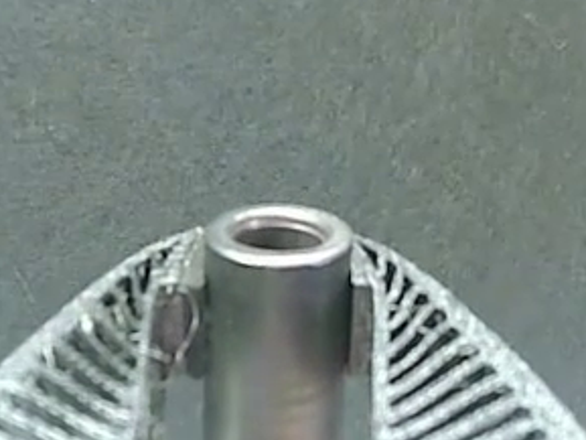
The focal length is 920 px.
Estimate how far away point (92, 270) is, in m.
0.269
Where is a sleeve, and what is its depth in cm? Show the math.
Pixel: (270, 390)
Edges: (208, 356), (348, 363)
Apparent size = sqrt((348 - 208)^2 + (363 - 356)^2) = 140 px
Real size ≈ 1.9 cm
Distance from the camera = focal length * real size / apparent size = 920 * 1.9 / 140 = 12.5 cm
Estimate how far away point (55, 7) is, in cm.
29.7
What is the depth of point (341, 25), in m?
0.349
